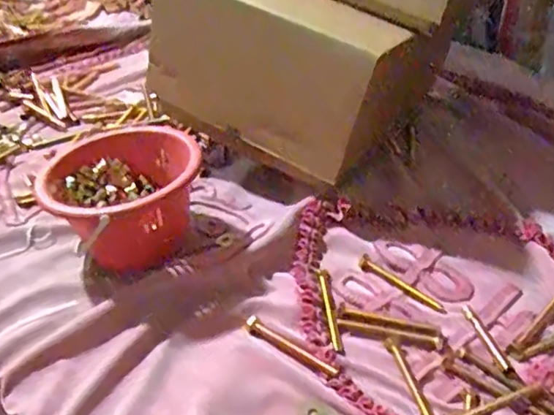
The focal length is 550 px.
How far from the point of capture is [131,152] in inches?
26.82

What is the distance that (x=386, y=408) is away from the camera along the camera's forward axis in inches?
19.18

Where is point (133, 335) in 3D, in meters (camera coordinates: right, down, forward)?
(-0.143, 0.128, 0.550)

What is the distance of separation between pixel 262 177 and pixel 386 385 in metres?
0.374

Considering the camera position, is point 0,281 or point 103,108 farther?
point 103,108

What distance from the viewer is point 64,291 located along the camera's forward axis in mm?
595

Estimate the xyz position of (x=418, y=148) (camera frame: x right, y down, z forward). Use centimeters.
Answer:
(17.4, -7.2, 67.9)

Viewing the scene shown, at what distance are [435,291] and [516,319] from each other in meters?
0.085

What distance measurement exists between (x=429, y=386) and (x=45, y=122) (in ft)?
2.220

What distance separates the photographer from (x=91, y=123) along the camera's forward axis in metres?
0.862

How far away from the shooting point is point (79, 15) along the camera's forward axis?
1.243 metres

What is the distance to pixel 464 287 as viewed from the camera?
24.05 inches

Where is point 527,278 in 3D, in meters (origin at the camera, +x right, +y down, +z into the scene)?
(0.284, 0.080, 0.632)

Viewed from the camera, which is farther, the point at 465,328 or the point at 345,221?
the point at 345,221

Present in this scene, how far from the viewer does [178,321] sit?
56.5 cm

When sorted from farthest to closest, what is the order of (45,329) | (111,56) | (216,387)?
(111,56)
(45,329)
(216,387)

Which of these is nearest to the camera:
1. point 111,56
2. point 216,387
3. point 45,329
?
point 216,387

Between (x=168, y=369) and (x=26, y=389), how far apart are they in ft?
0.431

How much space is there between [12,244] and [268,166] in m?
0.348

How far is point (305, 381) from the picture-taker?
0.512 metres

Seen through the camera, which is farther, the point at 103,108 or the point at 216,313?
the point at 103,108

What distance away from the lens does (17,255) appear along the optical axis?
63.9 centimetres

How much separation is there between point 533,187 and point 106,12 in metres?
1.007
